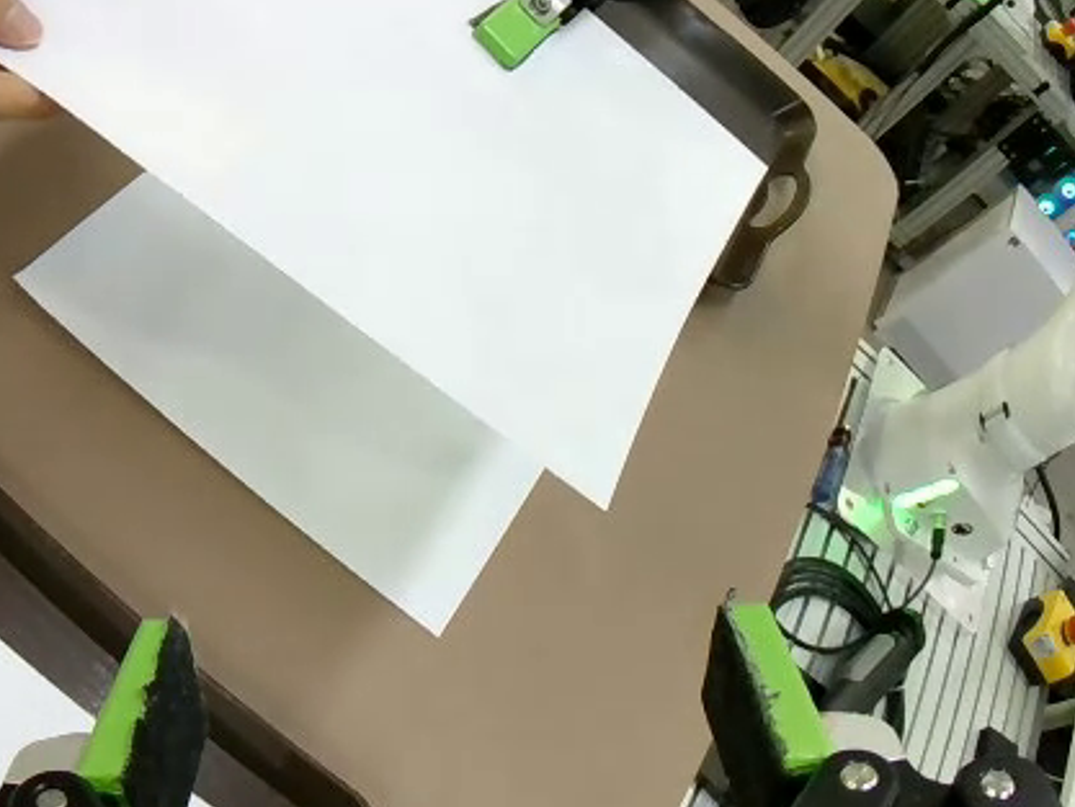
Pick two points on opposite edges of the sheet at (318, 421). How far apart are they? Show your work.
True span ≈ 29.7 cm
Edge pixels: (69, 232), (492, 554)
Span in pixels = √((492 - 69)² + (554 - 232)²) = 532 px
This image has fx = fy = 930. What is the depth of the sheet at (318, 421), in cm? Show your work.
Distance from the camera = focal length · true span / span in pixels = 930 · 29.7 / 532 = 51.9 cm
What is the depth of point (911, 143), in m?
2.270
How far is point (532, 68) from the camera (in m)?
0.419
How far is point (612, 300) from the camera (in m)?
0.412
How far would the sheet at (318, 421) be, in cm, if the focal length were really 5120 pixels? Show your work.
Distance from the camera = focal length · true span / span in pixels = 5120 · 29.7 / 532 = 285.8 cm
